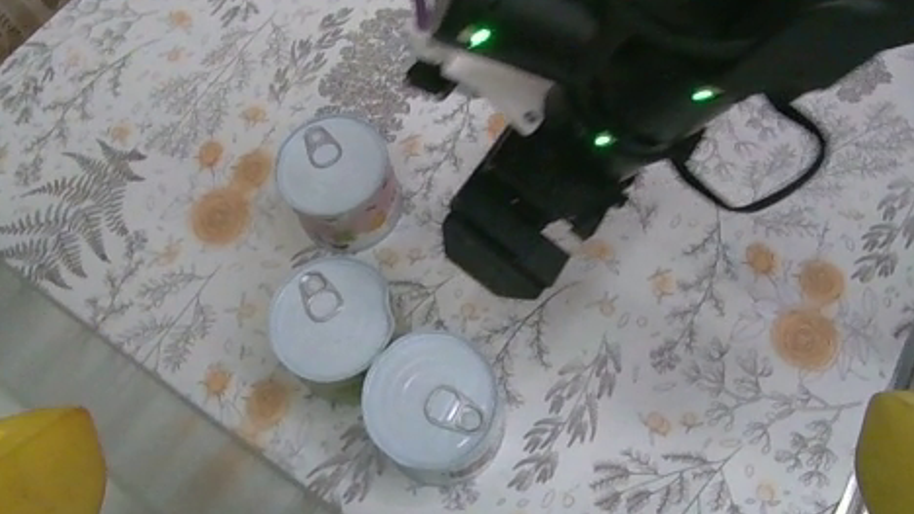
Operator: How far ahead of the fingertips is the pink-labelled can at pixel (x=336, y=182), measured along the gripper's pointing direction (centimeters)?
Robot: 36.0
Operator: Lateral offset, tool tip to the pink-labelled can at pixel (x=336, y=182) (centimeters)? Use signs: + is right.
Robot: -8.4
